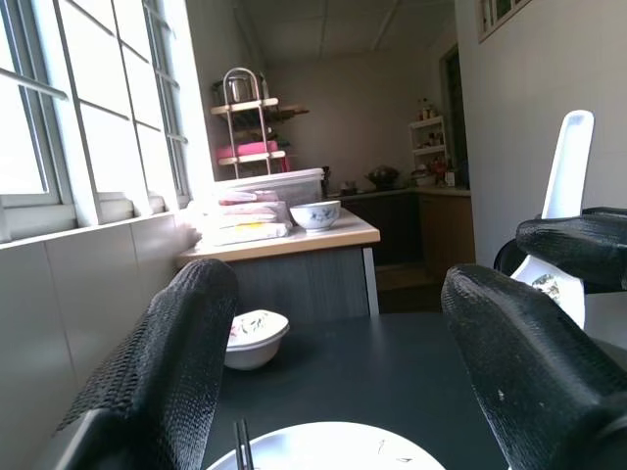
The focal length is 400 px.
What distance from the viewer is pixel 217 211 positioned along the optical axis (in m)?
0.900

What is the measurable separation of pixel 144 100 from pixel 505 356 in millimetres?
1069

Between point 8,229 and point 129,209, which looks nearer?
point 8,229

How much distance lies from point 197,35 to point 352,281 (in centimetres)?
94.0

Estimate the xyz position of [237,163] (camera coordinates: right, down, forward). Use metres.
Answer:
(-0.257, -0.220, 1.251)

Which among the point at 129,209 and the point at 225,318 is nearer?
the point at 225,318

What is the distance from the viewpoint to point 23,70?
587 millimetres

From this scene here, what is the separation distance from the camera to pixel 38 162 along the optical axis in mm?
597

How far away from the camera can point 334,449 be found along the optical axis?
1.196ft

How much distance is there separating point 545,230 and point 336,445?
0.924 ft

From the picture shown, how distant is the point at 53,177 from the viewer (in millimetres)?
616

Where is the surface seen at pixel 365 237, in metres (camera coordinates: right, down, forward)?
(0.095, 0.010, 0.807)

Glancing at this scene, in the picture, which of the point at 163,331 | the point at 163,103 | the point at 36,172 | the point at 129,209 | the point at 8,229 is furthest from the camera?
the point at 163,103

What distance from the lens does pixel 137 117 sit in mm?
923

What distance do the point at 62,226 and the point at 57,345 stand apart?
0.841 feet

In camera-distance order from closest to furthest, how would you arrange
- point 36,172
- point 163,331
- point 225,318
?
1. point 163,331
2. point 225,318
3. point 36,172

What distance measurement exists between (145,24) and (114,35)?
0.180m

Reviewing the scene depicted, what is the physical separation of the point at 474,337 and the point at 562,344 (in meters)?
0.022

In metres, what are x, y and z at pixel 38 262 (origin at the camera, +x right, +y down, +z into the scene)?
(-0.289, 0.031, 0.406)

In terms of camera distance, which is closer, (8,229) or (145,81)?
(8,229)

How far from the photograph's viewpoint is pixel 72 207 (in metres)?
0.639

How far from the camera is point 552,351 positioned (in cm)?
6.3

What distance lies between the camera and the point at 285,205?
952 millimetres
